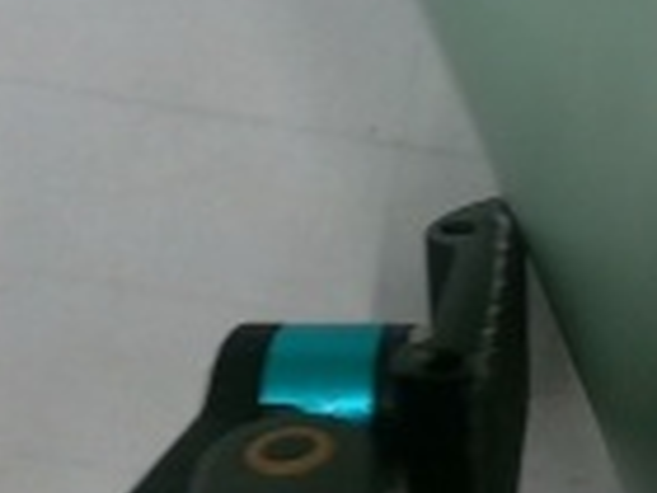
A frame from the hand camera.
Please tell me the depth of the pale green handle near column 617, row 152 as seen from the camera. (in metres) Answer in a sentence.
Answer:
In camera coordinates, the pale green handle near column 617, row 152 has a depth of 0.088 metres.
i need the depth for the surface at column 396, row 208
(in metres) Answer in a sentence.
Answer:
Looking through the camera, the surface at column 396, row 208 is about 0.110 metres away.
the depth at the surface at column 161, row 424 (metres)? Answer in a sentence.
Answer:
The camera sees the surface at column 161, row 424 at a depth of 0.117 metres.
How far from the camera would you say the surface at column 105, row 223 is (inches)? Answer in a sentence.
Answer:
Looking through the camera, the surface at column 105, row 223 is about 4.5 inches away.
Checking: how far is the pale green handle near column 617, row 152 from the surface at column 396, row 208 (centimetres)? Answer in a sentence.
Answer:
The distance from the pale green handle near column 617, row 152 to the surface at column 396, row 208 is 2.9 centimetres.
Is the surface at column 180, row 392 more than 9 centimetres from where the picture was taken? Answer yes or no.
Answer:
Yes.
